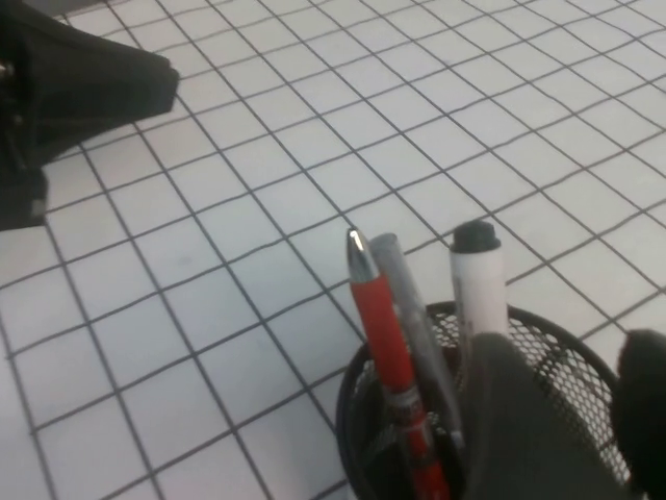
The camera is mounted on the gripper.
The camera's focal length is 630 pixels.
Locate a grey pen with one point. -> [411, 314]
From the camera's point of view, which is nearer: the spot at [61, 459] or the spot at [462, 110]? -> The spot at [61, 459] is closer to the camera.
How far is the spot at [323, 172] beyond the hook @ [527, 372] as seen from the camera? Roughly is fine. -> I can't tell, because I don't see any hook.
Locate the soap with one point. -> The camera can't see the soap from here.
